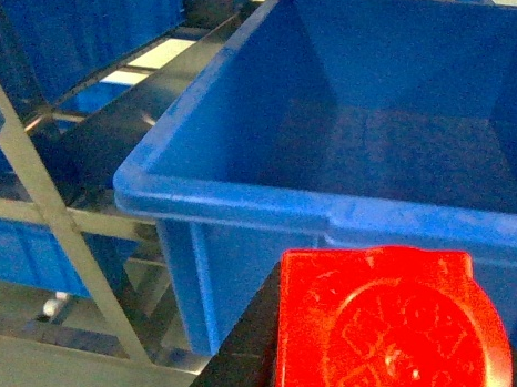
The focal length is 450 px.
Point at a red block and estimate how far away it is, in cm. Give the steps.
Location: (391, 344)
Edge pixels: (279, 339), (507, 339)
Size in the image = 507 − 279 = 228 px
Physical size ≈ 3.3 cm
Distance = focal length × physical size / size in the image = 450 × 3.3 / 228 = 6.5 cm
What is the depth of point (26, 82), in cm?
40.2
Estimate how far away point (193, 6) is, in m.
1.095
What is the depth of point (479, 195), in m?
0.534
